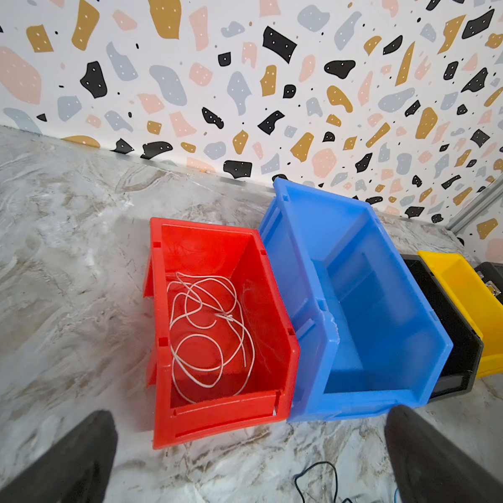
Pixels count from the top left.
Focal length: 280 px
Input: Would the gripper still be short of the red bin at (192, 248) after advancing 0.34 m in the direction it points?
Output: No.
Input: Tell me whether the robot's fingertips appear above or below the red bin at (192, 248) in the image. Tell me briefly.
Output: In the image, the robot's fingertips are below the red bin at (192, 248).
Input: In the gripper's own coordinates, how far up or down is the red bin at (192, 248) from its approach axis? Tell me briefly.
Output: The gripper should go 0.040 m down.
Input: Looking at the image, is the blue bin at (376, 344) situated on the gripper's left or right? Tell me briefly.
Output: Pretty sure it's right.
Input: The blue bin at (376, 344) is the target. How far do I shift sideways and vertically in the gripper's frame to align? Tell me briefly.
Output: You'd move 0.155 m to the right and 0.153 m down.
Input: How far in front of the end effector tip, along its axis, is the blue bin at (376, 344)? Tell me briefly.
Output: 0.202 m.
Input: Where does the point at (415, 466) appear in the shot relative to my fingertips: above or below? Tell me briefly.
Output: In the shot, the point at (415, 466) is below the fingertips.
